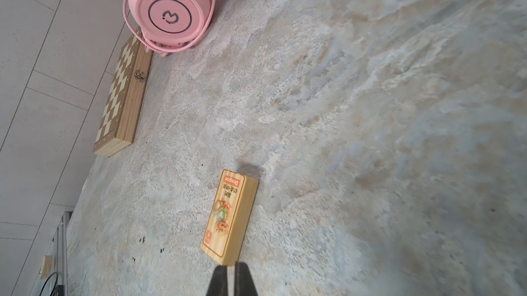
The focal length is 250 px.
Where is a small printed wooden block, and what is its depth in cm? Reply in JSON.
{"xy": [225, 231], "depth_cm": 17.5}
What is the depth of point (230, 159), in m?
0.218
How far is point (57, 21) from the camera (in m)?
0.520
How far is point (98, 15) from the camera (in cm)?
55.3
